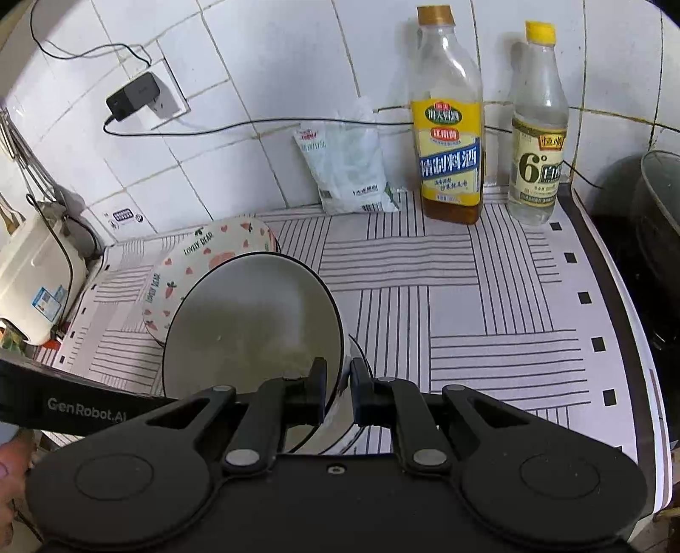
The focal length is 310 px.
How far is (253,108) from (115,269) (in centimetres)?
43.9

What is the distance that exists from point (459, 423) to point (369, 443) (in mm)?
194

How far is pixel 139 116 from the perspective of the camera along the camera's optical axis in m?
0.354

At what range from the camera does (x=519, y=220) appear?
1.142 feet

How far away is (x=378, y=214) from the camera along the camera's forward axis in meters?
0.416

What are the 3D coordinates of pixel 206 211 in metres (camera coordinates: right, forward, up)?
(-0.225, 0.514, 0.151)

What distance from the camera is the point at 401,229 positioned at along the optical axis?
0.387 meters

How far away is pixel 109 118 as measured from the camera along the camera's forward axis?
0.887 ft

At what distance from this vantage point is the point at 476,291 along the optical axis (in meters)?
0.307

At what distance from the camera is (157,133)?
0.386 meters

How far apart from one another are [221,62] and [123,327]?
42.0 cm

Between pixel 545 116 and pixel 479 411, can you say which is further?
pixel 545 116

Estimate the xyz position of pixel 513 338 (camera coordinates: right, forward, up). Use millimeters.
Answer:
(172, 266, -40)

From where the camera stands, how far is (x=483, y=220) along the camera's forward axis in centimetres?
36.4

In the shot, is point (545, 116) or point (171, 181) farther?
point (171, 181)

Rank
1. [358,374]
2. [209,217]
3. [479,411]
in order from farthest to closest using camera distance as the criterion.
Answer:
[209,217]
[358,374]
[479,411]

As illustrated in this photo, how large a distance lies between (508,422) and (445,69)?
0.309m

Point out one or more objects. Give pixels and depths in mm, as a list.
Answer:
- tiled wall [264,77]: 318 mm
